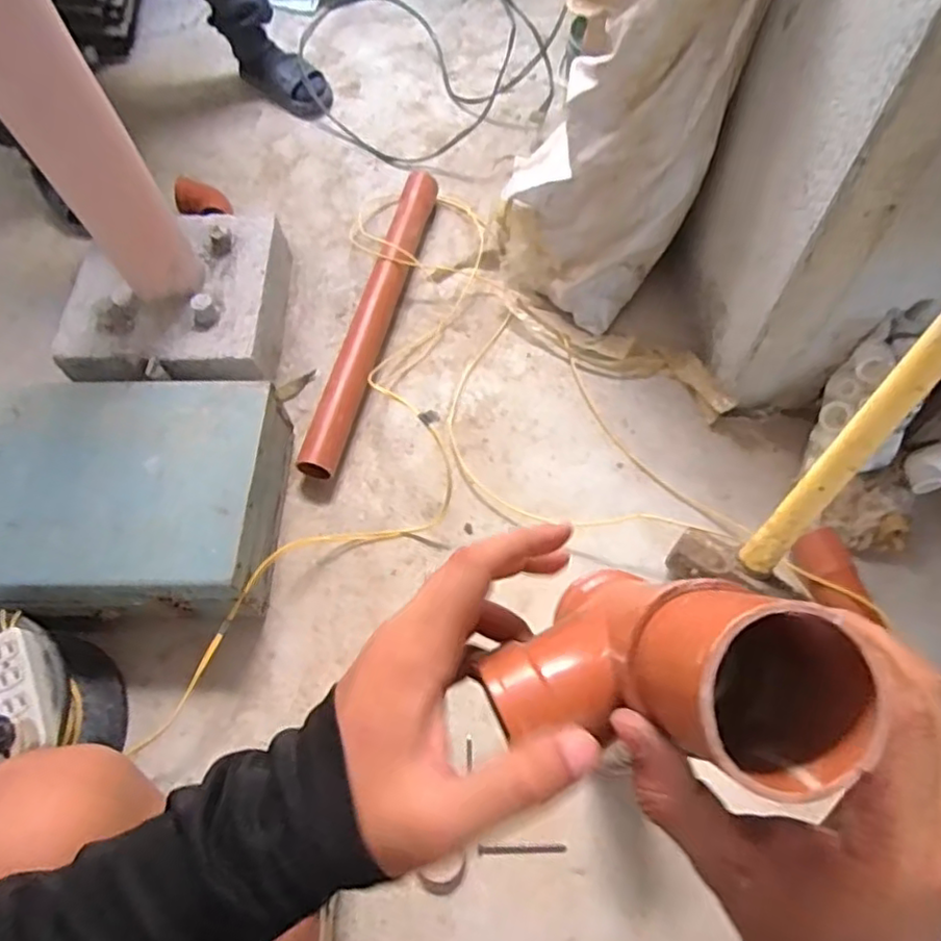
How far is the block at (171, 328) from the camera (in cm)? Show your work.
Edges: (65, 303), (288, 303)
True span ~ 36.1 cm
Span in the image = 288 - 65 = 223 px
Focal length ~ 650 px
Distance = focal length * true span / span in the image = 650 * 36.1 / 223 = 105.2 cm
